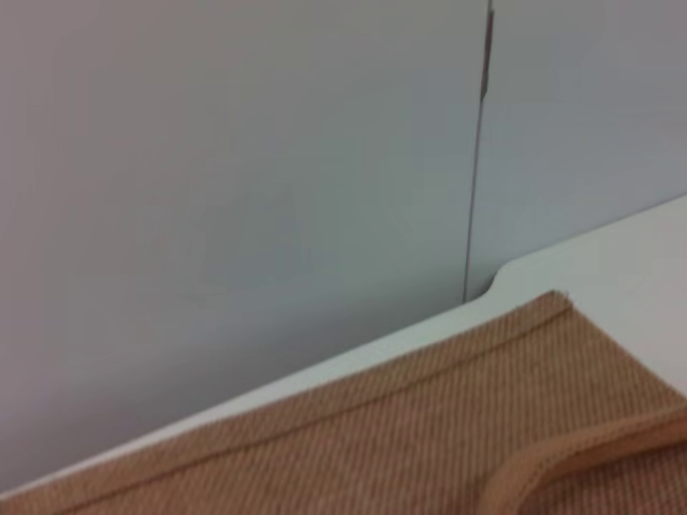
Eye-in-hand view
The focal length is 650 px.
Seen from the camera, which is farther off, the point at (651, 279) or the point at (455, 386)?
point at (651, 279)
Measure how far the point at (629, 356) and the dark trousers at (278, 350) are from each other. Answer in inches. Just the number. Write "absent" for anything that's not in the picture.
absent
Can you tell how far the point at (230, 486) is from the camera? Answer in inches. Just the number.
9.2
